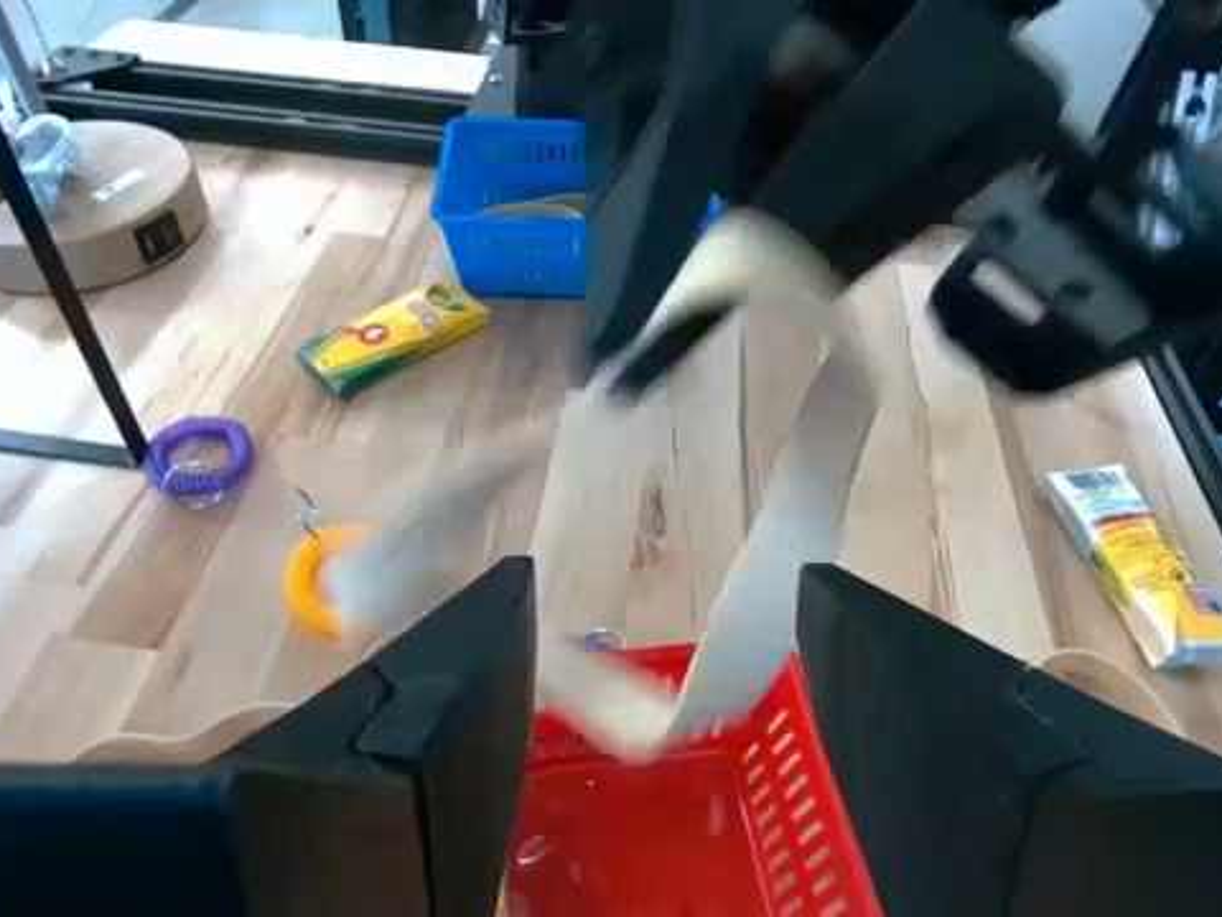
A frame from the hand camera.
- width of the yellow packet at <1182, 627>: 3.2 centimetres
